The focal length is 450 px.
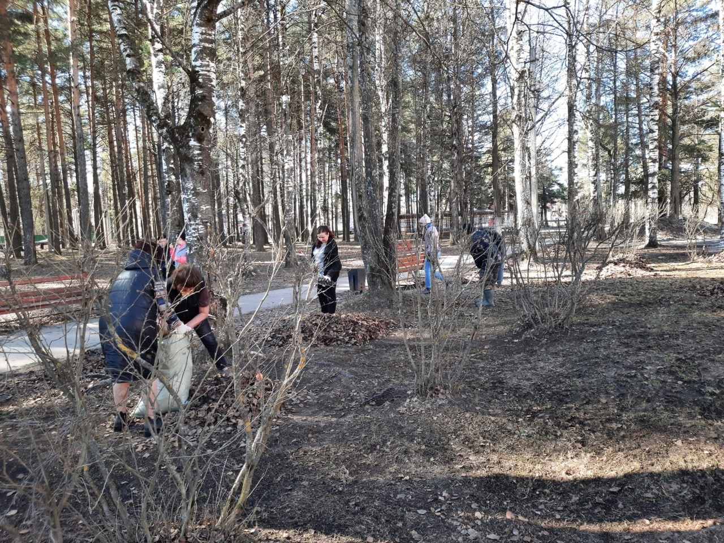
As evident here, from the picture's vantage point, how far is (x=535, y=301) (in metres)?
5.68

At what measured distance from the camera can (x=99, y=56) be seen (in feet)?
55.0

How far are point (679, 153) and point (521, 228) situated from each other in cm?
2136

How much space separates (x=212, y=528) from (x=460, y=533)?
1.31m

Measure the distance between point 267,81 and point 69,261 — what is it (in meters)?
12.7

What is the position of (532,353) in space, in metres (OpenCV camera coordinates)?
(1.92, 0.93, 5.10)

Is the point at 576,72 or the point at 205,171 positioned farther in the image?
the point at 205,171

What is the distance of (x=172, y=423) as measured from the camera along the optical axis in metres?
3.29

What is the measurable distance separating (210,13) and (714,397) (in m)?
5.74

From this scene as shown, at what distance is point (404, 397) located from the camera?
409 cm

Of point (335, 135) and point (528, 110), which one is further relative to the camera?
point (335, 135)

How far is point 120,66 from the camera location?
15664mm

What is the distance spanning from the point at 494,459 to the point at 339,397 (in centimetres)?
160

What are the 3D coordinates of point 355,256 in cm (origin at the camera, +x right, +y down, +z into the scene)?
(-26, -60, 1825)

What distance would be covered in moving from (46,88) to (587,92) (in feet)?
59.5

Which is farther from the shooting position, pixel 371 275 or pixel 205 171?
pixel 371 275

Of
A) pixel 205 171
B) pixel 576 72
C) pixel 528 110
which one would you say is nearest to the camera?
pixel 576 72

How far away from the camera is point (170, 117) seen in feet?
19.8

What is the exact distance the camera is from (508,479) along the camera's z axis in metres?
2.93

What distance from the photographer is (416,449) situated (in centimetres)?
326

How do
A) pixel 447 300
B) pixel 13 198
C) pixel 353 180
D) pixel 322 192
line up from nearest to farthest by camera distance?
1. pixel 447 300
2. pixel 353 180
3. pixel 13 198
4. pixel 322 192

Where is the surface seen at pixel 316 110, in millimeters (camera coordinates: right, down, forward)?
(-1873, -6620, 18672)

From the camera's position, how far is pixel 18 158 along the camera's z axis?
13227 millimetres
